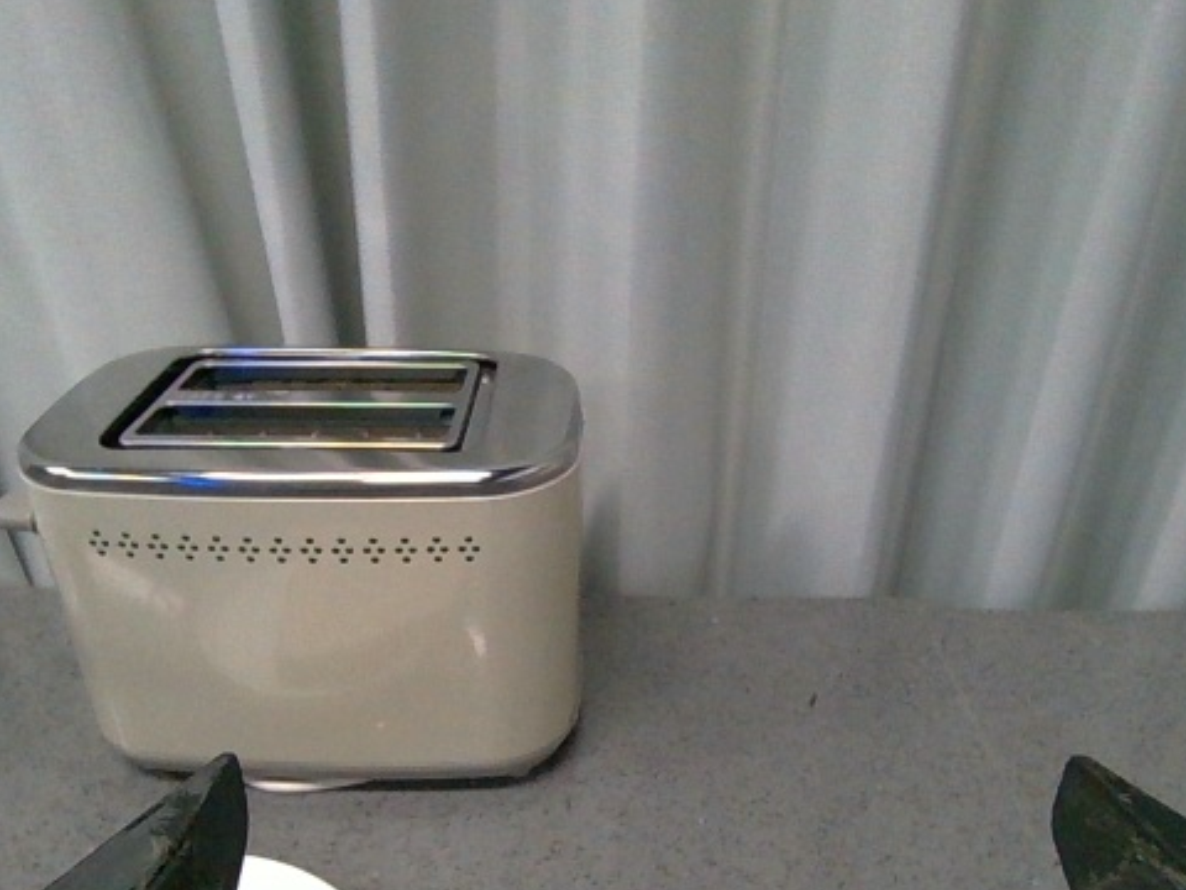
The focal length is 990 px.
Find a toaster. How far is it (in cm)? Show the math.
Position in the image: (315, 550)
Edge pixels: (53, 567), (579, 567)
Apparent size = 579 - 53 = 526 px
Real size ≈ 23.4 cm
Distance from the camera = focal length * real size / apparent size = 990 * 23.4 / 526 = 44.0 cm
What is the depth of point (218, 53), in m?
0.519
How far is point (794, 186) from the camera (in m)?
0.552
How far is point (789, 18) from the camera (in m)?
0.517
